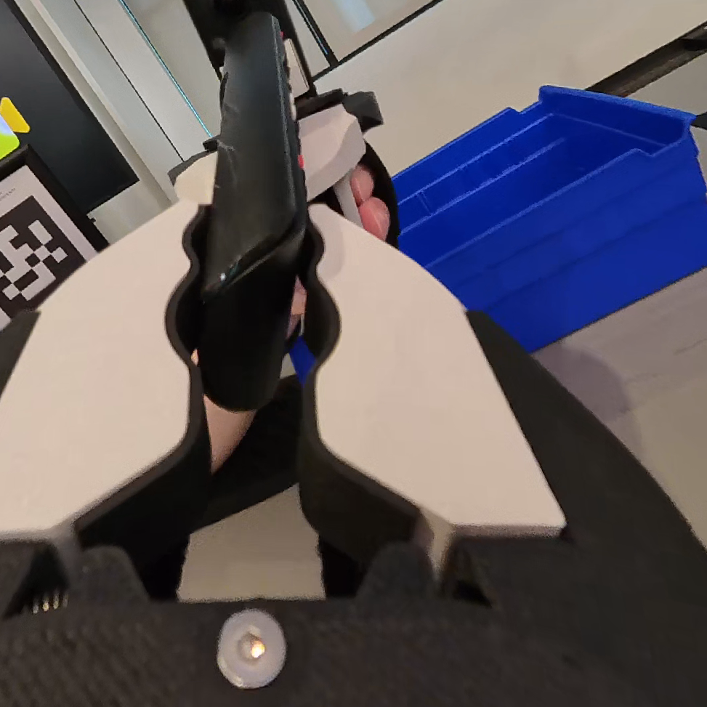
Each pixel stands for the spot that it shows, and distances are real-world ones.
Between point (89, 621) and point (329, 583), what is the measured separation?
0.335 m

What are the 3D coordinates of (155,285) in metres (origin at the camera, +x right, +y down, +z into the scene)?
(-0.034, -0.012, 0.096)

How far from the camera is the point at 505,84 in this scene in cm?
271.7

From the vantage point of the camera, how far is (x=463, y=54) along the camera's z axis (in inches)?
103.66

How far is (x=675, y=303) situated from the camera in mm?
405

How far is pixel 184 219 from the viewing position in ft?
0.369

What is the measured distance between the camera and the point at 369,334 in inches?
3.65

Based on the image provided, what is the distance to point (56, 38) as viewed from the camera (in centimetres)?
224.3

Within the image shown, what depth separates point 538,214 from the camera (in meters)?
0.368

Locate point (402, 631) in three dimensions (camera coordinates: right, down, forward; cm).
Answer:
(0.3, 2.3, 5.8)

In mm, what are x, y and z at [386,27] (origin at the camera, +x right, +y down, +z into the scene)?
(163, -1562, 2591)

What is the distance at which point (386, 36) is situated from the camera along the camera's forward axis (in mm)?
2563

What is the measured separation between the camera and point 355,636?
0.057 m

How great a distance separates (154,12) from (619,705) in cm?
308.6
